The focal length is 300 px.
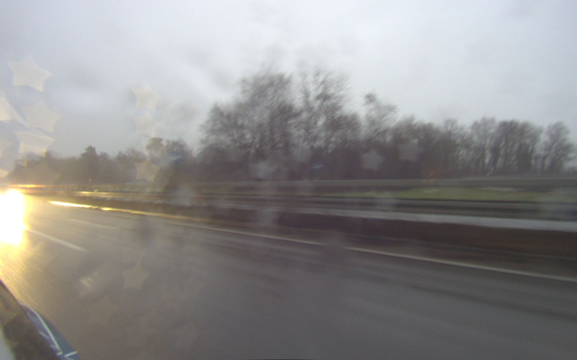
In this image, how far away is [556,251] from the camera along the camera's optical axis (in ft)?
17.4

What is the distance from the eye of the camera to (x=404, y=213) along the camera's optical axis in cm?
780

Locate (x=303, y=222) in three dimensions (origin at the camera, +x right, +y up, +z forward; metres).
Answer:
(0.57, -1.27, 8.97)

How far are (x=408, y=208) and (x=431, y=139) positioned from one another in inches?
68.7

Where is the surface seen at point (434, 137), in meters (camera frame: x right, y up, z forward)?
(3.60, 0.97, 7.18)

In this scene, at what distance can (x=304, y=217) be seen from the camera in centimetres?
981

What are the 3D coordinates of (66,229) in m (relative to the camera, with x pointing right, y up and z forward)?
(-7.23, -1.64, 9.98)

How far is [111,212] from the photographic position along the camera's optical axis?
16.3 metres

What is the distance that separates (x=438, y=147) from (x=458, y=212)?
161 cm

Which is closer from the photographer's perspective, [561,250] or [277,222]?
[561,250]

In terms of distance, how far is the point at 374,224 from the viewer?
803cm

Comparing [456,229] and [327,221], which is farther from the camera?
[327,221]

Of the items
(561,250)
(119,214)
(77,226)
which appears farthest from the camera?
(119,214)

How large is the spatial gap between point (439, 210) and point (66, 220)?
13849 mm

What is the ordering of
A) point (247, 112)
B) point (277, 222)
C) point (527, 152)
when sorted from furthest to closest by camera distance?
point (277, 222) → point (527, 152) → point (247, 112)

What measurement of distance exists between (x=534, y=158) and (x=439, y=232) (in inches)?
93.3

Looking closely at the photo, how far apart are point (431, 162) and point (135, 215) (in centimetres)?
1287

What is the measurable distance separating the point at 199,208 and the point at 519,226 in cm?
1142

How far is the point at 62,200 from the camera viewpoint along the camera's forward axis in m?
22.5

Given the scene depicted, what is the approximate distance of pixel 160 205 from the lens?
16.3 m

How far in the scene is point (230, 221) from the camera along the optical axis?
10354 millimetres

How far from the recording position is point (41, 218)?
44.1 ft

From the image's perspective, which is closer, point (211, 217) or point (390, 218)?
point (390, 218)
